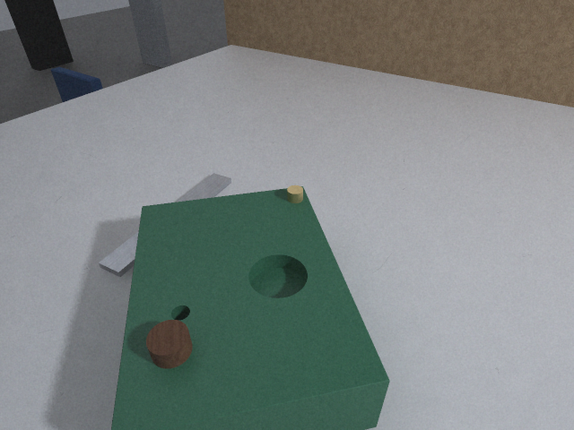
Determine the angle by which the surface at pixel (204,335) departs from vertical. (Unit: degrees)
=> around 90°
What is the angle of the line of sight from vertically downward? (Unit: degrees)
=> around 52°
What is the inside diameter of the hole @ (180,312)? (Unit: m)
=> around 0.012m
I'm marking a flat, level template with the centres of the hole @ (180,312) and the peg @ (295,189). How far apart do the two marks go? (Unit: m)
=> around 0.149m
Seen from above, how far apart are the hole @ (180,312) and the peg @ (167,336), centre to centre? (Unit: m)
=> around 0.028m
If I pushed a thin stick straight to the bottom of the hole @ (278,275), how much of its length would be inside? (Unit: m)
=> around 0.014m
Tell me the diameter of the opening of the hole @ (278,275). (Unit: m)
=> around 0.043m
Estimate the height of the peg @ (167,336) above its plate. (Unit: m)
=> around 0.014m
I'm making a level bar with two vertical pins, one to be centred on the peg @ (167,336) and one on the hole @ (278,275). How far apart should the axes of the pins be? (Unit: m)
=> around 0.087m
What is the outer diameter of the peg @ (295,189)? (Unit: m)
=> around 0.014m
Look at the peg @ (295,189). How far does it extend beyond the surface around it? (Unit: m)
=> around 0.010m
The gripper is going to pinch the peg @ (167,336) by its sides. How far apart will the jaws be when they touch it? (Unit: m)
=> around 0.024m
